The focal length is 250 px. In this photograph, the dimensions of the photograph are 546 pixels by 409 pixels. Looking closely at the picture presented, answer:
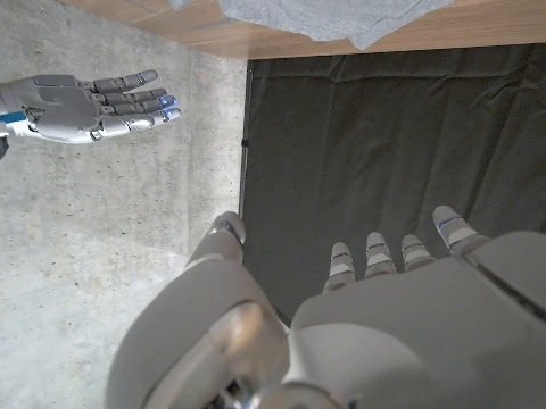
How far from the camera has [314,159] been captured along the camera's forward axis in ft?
2.40

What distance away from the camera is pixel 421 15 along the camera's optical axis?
34.5cm

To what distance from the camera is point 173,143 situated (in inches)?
36.03

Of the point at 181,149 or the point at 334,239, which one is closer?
the point at 334,239

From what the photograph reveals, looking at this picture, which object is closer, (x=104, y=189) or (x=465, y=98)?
(x=465, y=98)

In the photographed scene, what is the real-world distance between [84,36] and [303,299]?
2.927 feet

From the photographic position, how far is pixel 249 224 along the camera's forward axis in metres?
1.00

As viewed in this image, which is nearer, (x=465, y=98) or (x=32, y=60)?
(x=465, y=98)

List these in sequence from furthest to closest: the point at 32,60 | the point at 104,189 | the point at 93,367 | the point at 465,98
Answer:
the point at 93,367, the point at 104,189, the point at 32,60, the point at 465,98

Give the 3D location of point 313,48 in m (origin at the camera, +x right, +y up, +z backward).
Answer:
(0.105, 0.357, -0.637)

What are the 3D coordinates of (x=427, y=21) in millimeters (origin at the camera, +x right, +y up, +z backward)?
(248, 270, -389)

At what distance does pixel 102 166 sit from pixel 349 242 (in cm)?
74.7

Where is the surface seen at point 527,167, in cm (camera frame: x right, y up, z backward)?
(43.0, 5.8, -38.1)

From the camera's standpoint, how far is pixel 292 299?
850 millimetres

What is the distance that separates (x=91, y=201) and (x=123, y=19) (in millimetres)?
469

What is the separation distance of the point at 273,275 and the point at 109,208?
55.9 centimetres

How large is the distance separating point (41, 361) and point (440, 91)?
1286 mm

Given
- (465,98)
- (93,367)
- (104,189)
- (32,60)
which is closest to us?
(465,98)

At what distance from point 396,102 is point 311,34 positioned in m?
0.23

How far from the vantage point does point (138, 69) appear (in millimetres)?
806

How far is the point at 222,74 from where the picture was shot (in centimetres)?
95.3

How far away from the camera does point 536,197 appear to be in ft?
1.23

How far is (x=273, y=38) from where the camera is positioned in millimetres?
633
